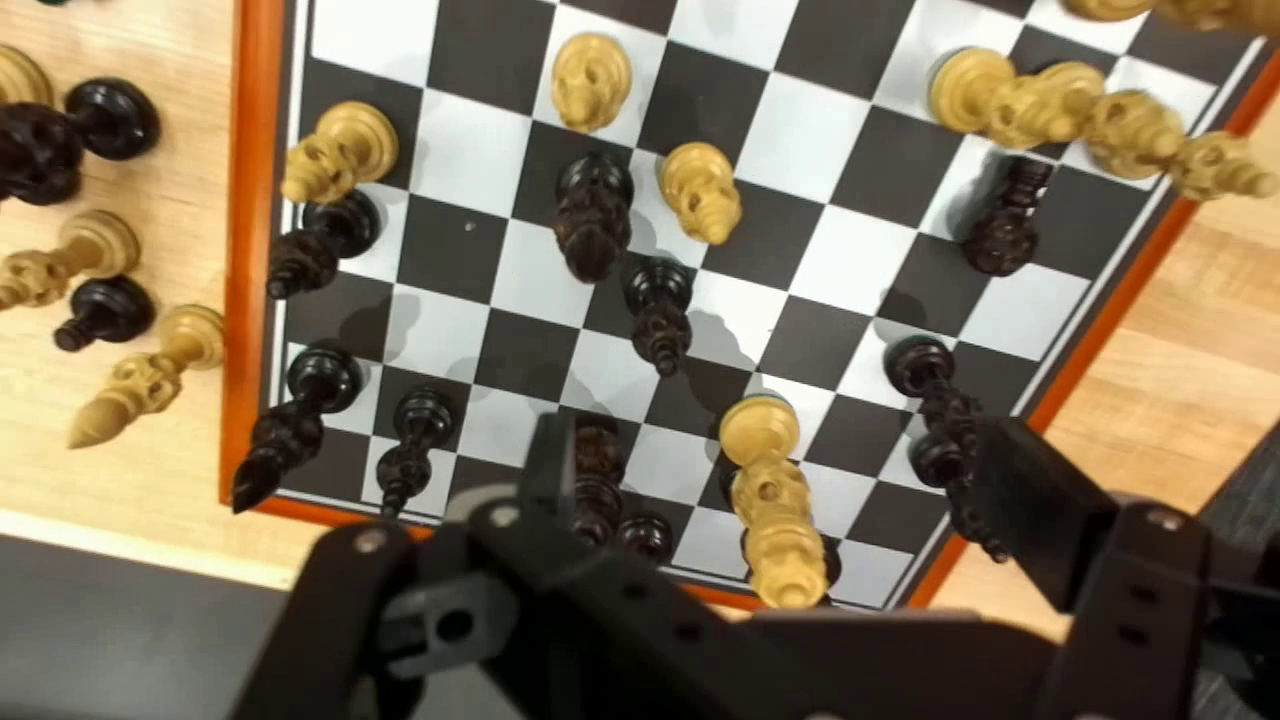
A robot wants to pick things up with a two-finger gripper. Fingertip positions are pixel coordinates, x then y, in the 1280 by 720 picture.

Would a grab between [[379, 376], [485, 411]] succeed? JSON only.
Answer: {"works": false, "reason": "misses"}

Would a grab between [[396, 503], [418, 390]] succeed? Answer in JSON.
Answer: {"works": true}

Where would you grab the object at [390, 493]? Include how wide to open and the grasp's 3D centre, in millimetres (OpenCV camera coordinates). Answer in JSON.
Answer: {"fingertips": [[371, 436], [456, 464]], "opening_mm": 36, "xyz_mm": [-94, 37, 304]}

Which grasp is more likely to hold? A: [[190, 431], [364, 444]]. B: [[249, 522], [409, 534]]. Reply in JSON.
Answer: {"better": "A", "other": "misses"}

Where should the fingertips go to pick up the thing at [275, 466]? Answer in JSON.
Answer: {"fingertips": [[190, 440], [366, 445]]}

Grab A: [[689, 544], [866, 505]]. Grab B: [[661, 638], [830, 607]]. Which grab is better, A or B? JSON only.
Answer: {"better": "A", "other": "misses"}

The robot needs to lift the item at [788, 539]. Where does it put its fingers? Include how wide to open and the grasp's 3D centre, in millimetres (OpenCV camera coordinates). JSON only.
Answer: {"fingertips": [[723, 528], [832, 516]], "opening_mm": 41, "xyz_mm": [51, 61, 276]}

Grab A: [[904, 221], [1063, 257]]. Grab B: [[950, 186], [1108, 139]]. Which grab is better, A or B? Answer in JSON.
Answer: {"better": "A", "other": "slips"}

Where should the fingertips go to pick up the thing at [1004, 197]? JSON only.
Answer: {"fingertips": [[916, 249], [1066, 211]]}

